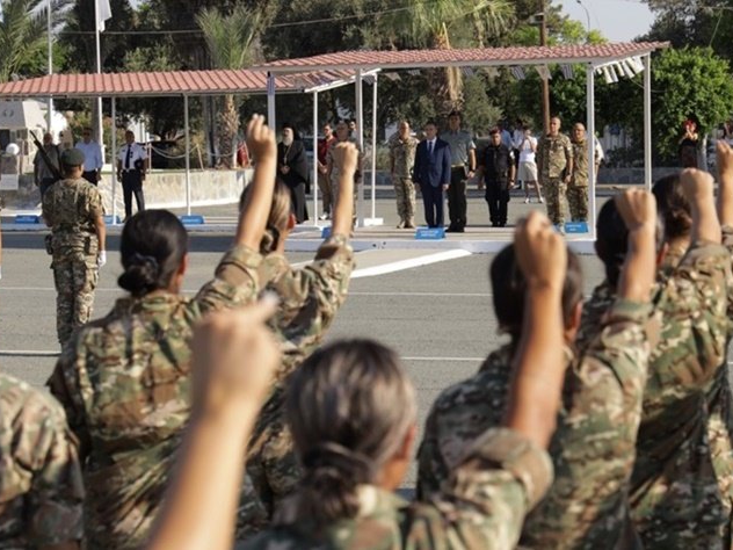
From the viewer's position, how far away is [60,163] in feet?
41.1

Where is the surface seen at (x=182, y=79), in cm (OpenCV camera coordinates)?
(-342, -364, 2968)

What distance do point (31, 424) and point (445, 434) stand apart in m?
1.05

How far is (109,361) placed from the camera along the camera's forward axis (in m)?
4.72

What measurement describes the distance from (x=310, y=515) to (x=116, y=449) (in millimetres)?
1981

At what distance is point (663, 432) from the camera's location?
491cm

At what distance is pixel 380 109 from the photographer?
5606cm

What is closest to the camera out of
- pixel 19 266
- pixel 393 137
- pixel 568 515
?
pixel 568 515

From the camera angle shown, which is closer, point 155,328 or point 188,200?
point 155,328

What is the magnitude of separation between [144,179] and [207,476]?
3100 cm

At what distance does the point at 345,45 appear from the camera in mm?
56060

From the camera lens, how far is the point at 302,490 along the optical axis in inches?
116

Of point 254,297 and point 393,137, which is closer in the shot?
point 254,297

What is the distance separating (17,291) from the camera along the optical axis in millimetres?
18673

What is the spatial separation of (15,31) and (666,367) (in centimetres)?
4912

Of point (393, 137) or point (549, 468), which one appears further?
point (393, 137)

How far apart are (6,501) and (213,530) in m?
1.65

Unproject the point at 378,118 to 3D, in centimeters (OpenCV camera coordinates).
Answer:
(43, -554, 5660)

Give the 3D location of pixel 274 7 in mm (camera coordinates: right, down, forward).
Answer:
(-3257, -9443, 56301)

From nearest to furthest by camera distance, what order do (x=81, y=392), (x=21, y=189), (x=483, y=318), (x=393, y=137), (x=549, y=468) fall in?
(x=549, y=468)
(x=81, y=392)
(x=483, y=318)
(x=393, y=137)
(x=21, y=189)

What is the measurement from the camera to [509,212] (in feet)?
110

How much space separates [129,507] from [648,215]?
181cm

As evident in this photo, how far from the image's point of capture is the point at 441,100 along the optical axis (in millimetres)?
46539
